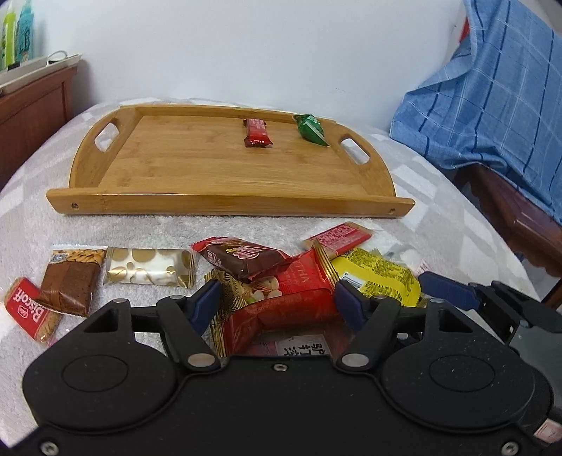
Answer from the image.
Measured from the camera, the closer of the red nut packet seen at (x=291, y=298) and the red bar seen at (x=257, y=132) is the red nut packet.
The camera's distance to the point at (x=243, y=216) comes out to two hundred thirty-seven millimetres.
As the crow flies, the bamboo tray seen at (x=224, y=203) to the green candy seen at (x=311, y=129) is two hundred seven millimetres.
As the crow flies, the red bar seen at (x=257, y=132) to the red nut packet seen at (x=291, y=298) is two hundred fifty-seven millimetres.
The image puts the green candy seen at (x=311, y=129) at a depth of three hundred sixty-two millimetres.
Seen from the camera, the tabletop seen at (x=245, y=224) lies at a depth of two hundred thirty millimetres.
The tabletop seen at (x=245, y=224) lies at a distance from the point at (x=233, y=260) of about eighty-eight millimetres.
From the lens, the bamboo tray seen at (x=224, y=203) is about two hundred eighteen millimetres away.
